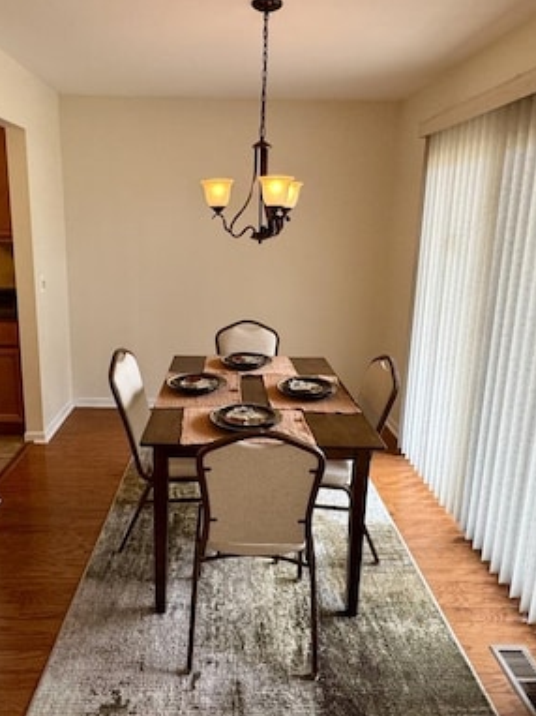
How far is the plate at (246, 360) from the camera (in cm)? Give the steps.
Edge pixels: (221, 360), (270, 360)
True size ≈ 29.7 cm
Size in pixels = 270 - 221 = 49 px
Focal length ≈ 530 px
Depth = focal length · true size / size in pixels = 530 · 29.7 / 49 = 321.2 cm
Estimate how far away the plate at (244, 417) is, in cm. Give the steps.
Edge pixels: (210, 419), (277, 414)
True size ≈ 28.9 cm
Size in pixels = √((277 - 210)² + (419 - 414)²) = 67 px
Depth = focal length · true size / size in pixels = 530 · 28.9 / 67 = 228.6 cm
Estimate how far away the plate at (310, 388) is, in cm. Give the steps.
Edge pixels: (278, 388), (335, 389)
True size ≈ 28.9 cm
Size in pixels = √((335 - 278)² + (389 - 388)²) = 57 px
Depth = focal length · true size / size in pixels = 530 · 28.9 / 57 = 268.7 cm
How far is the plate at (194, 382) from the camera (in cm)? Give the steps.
Edge pixels: (167, 386), (223, 383)
True size ≈ 28.6 cm
Size in pixels = √((223 - 167)² + (386 - 383)²) = 56 px
Depth = focal length · true size / size in pixels = 530 · 28.6 / 56 = 270.7 cm
